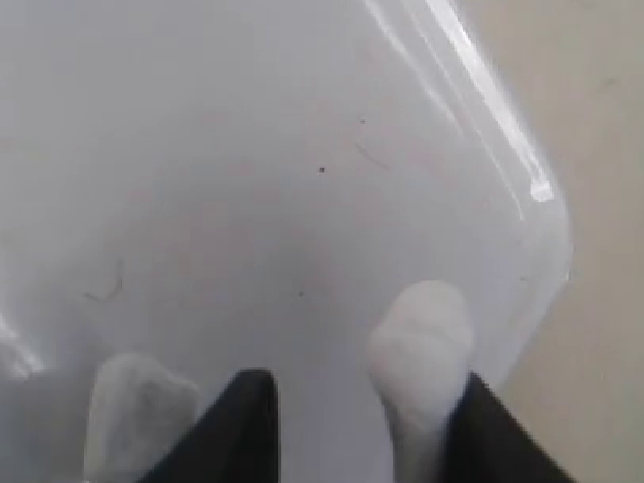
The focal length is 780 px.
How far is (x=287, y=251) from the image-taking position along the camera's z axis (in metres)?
0.194

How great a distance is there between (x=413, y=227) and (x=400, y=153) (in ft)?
0.075

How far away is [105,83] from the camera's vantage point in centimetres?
17.1

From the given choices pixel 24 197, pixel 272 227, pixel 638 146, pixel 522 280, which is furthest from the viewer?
pixel 638 146

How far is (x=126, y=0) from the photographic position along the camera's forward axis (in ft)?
0.589

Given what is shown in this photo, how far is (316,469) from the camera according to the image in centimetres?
18.6

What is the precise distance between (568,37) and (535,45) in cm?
2.9

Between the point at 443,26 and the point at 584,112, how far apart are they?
93mm

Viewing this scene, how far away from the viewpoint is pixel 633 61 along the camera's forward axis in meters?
0.359

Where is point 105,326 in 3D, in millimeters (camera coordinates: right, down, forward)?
(-43, 17, 159)

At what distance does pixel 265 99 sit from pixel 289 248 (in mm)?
39

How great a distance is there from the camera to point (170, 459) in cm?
9.0

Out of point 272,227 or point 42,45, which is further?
point 272,227

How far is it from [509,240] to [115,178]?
5.54 inches

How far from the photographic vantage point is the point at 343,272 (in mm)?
206

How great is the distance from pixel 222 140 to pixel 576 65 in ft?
0.631

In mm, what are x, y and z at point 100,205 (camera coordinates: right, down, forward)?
(-46, -7, 164)

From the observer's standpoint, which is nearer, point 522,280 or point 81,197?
point 81,197

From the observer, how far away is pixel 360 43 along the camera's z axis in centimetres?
23.0

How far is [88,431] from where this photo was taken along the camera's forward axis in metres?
0.152

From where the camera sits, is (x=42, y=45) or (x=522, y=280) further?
(x=522, y=280)

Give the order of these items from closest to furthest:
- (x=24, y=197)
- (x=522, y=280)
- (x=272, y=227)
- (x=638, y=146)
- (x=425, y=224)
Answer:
(x=24, y=197), (x=272, y=227), (x=425, y=224), (x=522, y=280), (x=638, y=146)

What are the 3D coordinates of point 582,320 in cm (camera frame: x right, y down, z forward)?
(9.5, 2.9, 28.2)
